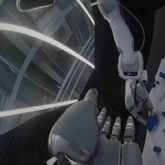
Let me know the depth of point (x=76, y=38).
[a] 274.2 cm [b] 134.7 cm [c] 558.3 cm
a
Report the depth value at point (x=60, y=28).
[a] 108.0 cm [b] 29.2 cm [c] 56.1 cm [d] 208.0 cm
d
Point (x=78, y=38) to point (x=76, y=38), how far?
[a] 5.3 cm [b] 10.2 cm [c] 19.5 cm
b
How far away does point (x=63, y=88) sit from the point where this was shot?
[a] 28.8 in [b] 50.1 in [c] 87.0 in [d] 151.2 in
c
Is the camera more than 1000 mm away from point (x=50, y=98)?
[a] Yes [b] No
a
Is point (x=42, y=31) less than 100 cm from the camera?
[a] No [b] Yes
a
